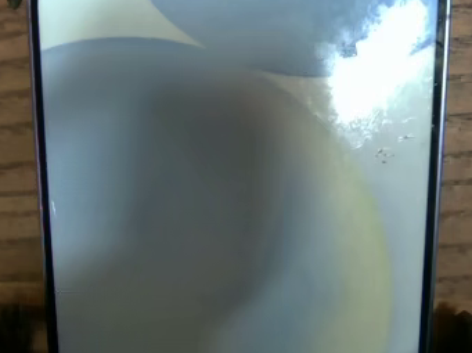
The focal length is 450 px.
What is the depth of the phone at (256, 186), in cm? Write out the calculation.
True size ≈ 7.8 cm
Endpoints: (39, 188), (438, 185)
Apparent size = √((438 − 39)² + (188 − 185)²) = 399 px
Distance = focal length × true size ÷ apparent size = 450 × 7.8 ÷ 399 = 8.8 cm
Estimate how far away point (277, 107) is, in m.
0.085
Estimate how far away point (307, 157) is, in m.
0.086
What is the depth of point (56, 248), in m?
0.090
